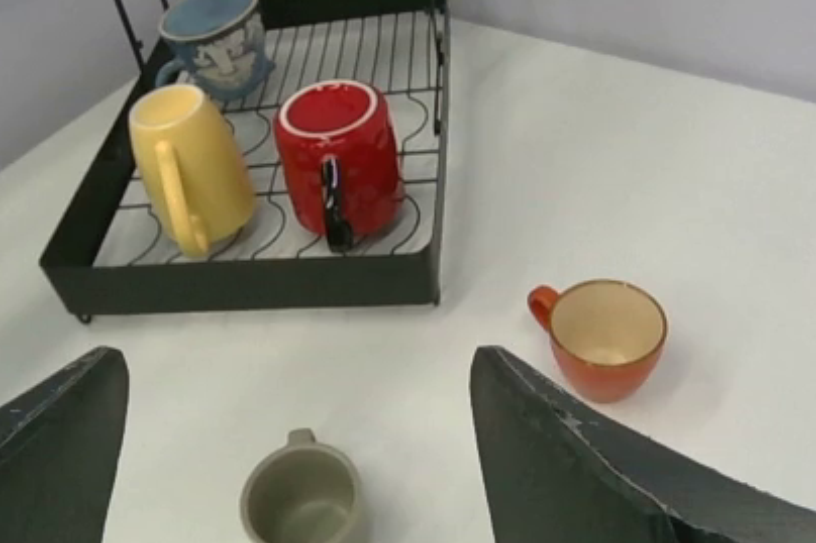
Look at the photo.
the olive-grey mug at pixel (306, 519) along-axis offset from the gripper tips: 3.7 inches
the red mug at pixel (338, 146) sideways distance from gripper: Right by 0.7 inches
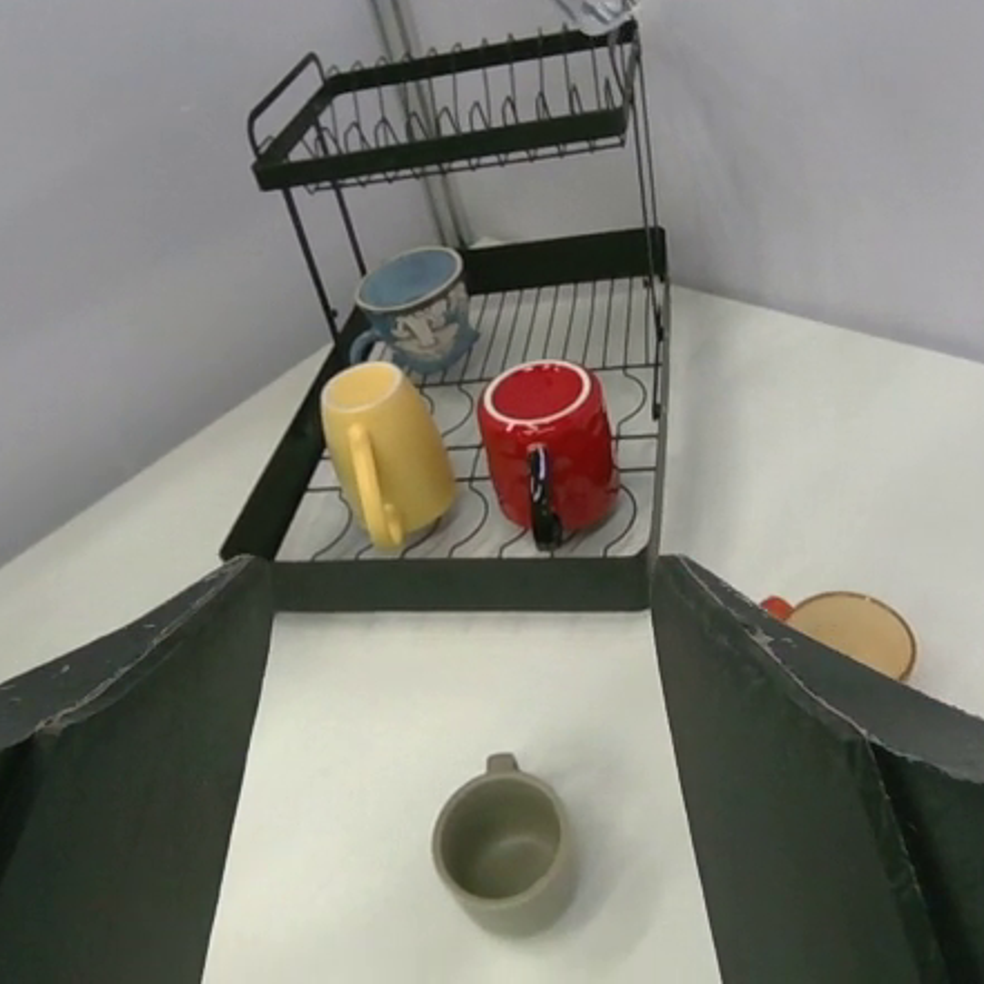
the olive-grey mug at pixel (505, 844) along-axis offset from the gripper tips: 2.1 inches
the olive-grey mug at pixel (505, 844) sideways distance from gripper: Right by 0.6 inches
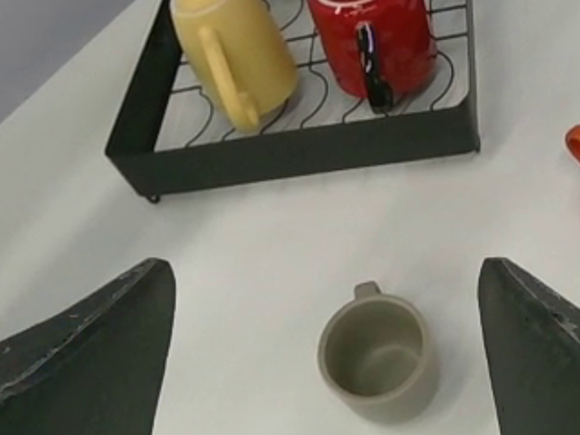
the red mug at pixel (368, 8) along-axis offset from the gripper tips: 13.1 inches
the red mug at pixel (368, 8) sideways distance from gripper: Right by 0.9 inches
